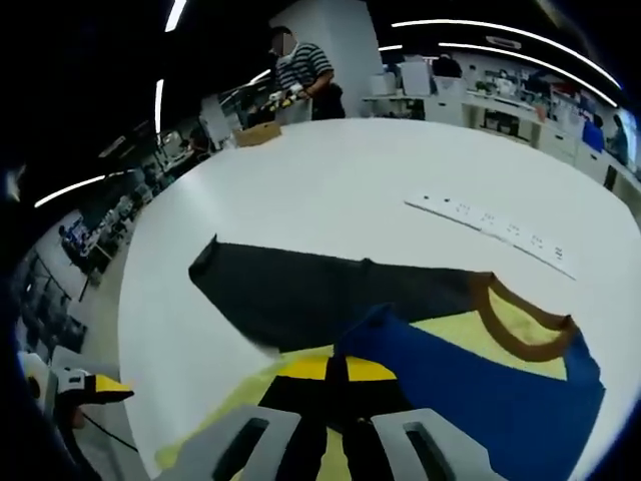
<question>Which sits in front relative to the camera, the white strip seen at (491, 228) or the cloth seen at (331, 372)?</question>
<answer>the cloth</answer>
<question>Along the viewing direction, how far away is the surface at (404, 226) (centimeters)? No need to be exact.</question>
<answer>26 cm</answer>
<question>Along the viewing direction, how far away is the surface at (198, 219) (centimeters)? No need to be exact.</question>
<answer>45 cm</answer>
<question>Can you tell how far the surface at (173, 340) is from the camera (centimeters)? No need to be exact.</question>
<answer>22 cm</answer>
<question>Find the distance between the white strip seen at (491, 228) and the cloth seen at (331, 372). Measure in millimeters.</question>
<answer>263 mm</answer>
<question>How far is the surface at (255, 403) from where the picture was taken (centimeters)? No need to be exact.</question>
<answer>15 cm</answer>
